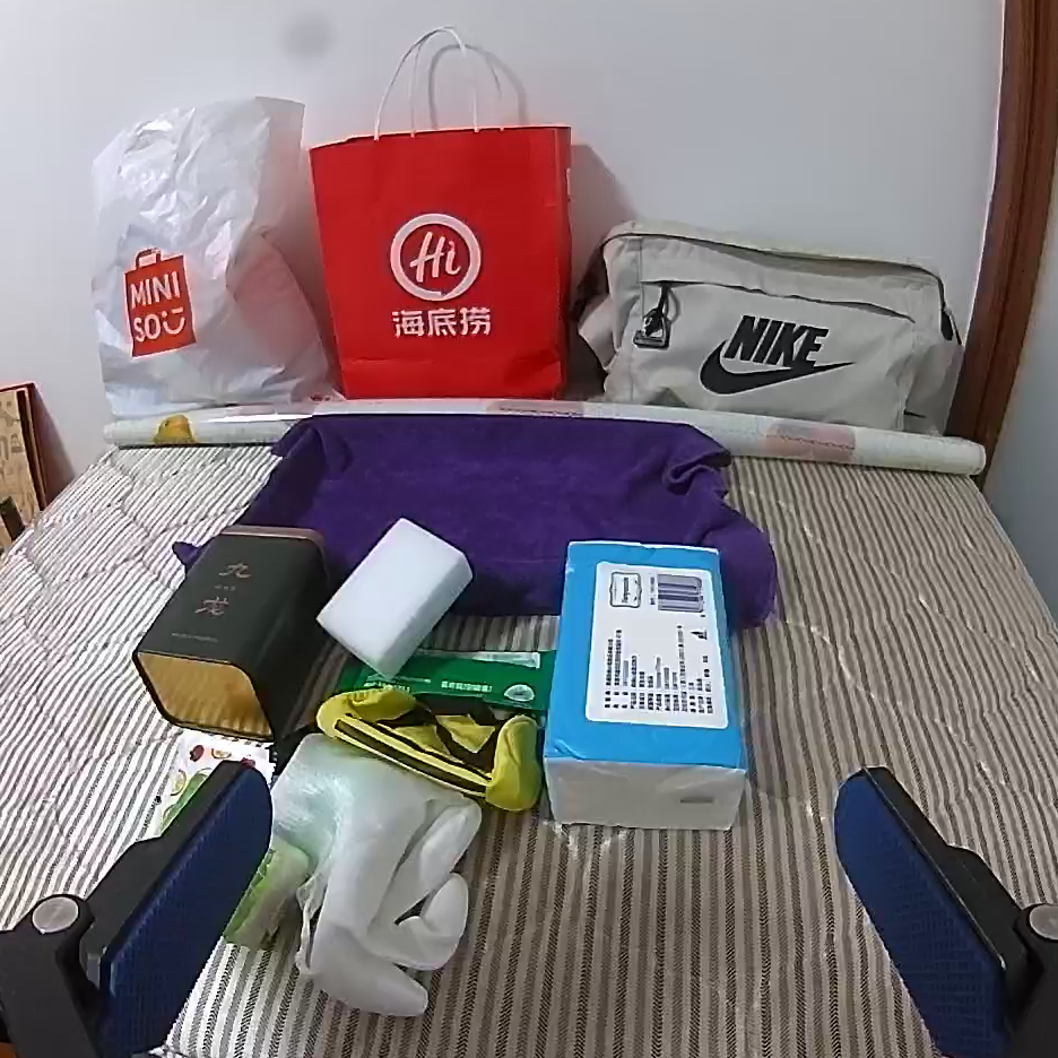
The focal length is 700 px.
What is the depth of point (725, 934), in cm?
27.8
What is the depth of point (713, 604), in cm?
36.3
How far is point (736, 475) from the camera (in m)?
0.583
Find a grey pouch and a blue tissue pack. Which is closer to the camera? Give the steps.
Grey pouch: pixel (694, 317), depth ≈ 58.6 cm
Blue tissue pack: pixel (643, 714), depth ≈ 30.4 cm
Compare the depths: 30.4 < 58.6
Answer: blue tissue pack
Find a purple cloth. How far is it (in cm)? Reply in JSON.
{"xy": [505, 491], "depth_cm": 54.8}
